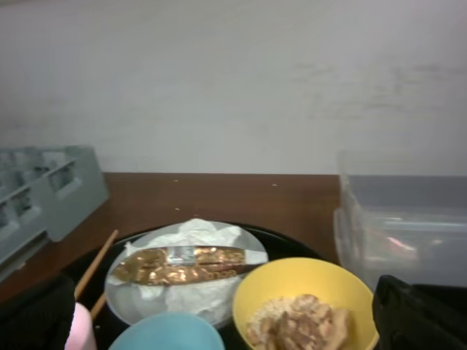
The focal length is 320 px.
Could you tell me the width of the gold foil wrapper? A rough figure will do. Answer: 4 cm
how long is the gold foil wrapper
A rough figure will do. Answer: 14 cm
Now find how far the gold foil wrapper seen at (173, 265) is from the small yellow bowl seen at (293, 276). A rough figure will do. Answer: 13 cm
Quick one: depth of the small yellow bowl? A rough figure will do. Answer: 31 cm
